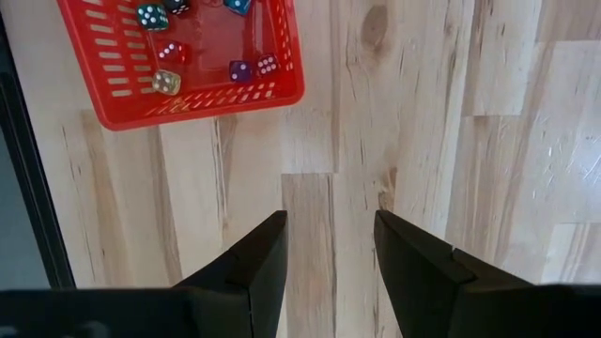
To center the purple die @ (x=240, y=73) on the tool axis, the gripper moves 54mm left and 44mm up.
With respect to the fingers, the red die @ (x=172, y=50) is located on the left.
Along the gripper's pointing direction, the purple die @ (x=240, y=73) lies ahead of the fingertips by 113mm.
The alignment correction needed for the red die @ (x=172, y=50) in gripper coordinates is 99mm left and 59mm up.
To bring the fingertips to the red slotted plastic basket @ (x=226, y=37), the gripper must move 64mm left, 67mm up and 126mm forward.
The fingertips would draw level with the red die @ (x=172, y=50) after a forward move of 119mm.
